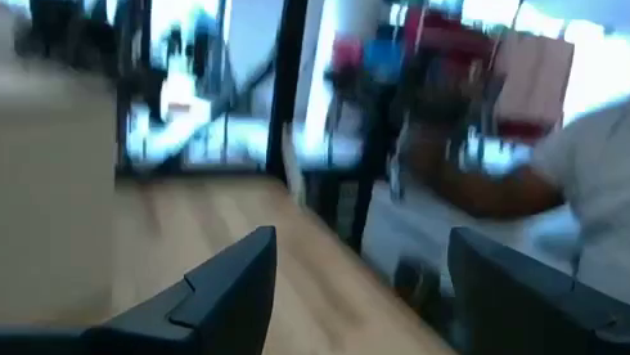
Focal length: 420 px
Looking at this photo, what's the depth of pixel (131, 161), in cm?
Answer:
72.5 centimetres
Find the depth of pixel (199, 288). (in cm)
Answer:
7.0 centimetres
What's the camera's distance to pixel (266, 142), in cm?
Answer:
82.5 centimetres
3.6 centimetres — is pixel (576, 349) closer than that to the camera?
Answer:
nope
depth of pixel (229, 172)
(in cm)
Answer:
80.6 centimetres
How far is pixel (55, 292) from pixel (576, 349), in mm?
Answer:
395 millimetres
